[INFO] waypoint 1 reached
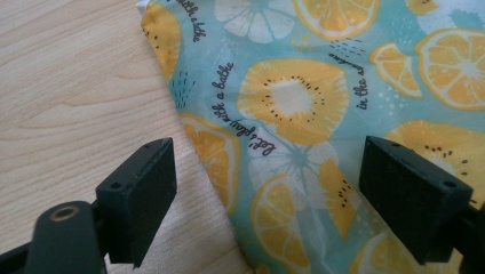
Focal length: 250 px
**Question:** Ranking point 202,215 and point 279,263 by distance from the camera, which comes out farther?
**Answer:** Point 202,215

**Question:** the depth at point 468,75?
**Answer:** Roughly 10.3 centimeters

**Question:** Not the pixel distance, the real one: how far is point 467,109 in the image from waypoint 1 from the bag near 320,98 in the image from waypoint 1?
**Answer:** Roughly 5.8 centimeters

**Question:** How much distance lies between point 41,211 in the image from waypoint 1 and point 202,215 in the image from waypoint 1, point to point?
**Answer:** Roughly 7.5 centimeters

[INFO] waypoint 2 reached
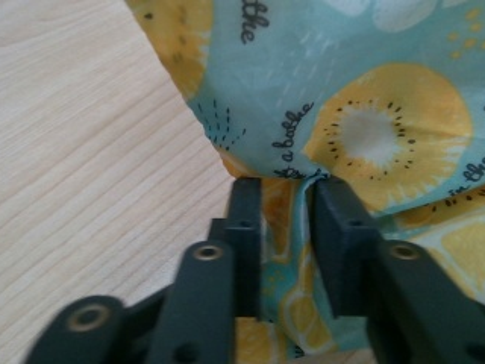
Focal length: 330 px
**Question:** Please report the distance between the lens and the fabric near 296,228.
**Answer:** Roughly 9.7 centimeters

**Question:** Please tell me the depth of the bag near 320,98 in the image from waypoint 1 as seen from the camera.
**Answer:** Roughly 10.1 centimeters

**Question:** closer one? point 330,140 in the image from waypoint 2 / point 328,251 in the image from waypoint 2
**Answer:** Point 328,251 in the image from waypoint 2

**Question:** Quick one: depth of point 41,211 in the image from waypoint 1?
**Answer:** Roughly 11.3 centimeters

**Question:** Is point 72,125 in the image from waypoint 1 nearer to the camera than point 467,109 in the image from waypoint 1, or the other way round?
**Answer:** Point 467,109 in the image from waypoint 1

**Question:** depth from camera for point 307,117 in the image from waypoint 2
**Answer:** Roughly 10.0 centimeters

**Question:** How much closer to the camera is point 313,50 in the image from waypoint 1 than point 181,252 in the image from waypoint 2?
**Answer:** 2.2 centimeters

